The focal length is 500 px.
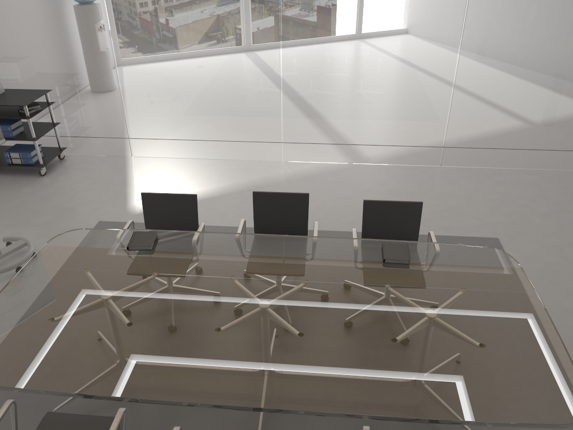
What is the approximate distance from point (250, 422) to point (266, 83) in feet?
12.4

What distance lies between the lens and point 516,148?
18.6 feet

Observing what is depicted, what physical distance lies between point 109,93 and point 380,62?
312 cm

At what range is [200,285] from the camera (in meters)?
2.87

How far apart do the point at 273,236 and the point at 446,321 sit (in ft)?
4.05

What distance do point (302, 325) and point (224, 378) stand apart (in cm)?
51

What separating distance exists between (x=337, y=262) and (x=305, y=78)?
3022 millimetres

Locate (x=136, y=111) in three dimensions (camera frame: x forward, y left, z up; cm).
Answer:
(587, 178, 122)

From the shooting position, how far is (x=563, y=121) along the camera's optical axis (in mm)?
5468

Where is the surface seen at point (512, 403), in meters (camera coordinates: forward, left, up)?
(2.16, -0.98, -0.82)

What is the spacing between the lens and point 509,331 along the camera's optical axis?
254 centimetres

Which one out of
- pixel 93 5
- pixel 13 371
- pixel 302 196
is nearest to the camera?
pixel 13 371

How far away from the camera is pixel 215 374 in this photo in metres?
2.31

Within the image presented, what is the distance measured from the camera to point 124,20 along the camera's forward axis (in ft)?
17.5

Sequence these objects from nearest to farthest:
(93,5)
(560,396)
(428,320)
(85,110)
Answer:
(560,396), (428,320), (93,5), (85,110)

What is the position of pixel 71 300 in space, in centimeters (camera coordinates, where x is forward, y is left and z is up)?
(277, 120, -48)

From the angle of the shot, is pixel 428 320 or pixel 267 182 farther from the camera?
pixel 267 182

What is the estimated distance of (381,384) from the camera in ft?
7.41

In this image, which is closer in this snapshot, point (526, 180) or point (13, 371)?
point (13, 371)

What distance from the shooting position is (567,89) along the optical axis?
5290 mm

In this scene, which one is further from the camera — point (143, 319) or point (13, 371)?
point (143, 319)

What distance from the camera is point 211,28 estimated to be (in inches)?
209

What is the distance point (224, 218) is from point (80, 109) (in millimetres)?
2460
